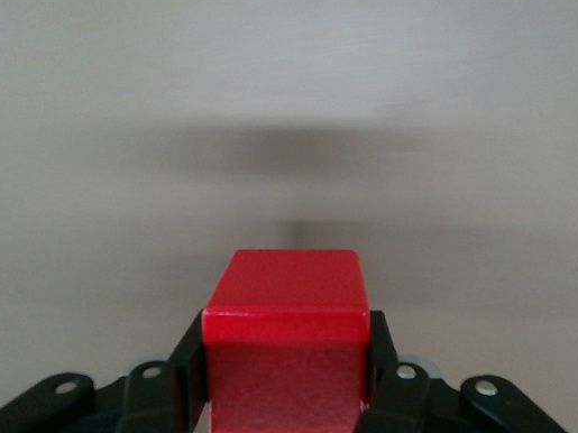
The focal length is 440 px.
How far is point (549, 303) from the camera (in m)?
0.265
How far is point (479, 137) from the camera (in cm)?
24.5
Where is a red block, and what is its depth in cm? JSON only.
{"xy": [285, 318], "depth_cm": 12.7}
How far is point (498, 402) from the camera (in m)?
0.101
